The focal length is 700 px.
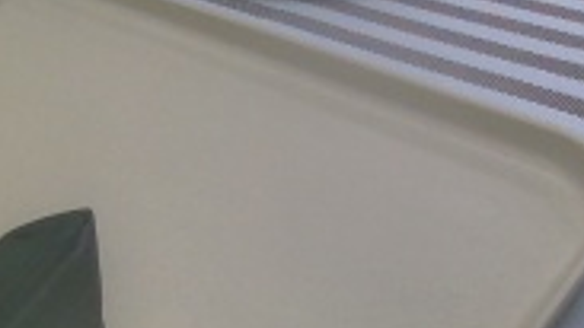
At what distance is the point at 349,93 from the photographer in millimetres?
256

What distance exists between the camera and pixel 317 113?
0.250 m

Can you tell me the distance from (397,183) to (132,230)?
8.2 cm

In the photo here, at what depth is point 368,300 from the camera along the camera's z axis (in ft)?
0.580

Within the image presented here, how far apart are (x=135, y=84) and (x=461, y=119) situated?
0.130 m

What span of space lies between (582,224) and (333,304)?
7.3 cm

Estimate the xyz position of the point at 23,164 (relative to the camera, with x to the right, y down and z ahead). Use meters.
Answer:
(-0.093, 0.000, 0.244)

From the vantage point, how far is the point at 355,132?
0.237m

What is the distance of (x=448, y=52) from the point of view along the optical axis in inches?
11.06

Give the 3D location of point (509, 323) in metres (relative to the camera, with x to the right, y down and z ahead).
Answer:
(0.053, 0.039, 0.165)

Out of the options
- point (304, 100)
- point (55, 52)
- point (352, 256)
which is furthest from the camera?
point (55, 52)

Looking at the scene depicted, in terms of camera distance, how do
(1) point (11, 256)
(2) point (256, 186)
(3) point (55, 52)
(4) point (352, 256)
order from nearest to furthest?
(1) point (11, 256)
(4) point (352, 256)
(2) point (256, 186)
(3) point (55, 52)

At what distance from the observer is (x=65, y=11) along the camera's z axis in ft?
1.139

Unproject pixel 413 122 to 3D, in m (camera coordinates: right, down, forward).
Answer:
(0.042, -0.014, 0.238)

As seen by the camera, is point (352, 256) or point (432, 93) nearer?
point (352, 256)

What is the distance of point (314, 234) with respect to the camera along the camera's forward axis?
0.199m

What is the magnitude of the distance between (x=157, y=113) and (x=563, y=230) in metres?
0.149

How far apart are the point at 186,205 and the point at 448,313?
88mm

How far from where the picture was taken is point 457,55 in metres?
0.278

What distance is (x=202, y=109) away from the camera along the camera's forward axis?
10.21 inches

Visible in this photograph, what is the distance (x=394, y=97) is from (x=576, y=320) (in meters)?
0.106

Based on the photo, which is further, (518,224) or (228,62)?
(228,62)

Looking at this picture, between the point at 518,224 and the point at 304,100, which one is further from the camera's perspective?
the point at 304,100
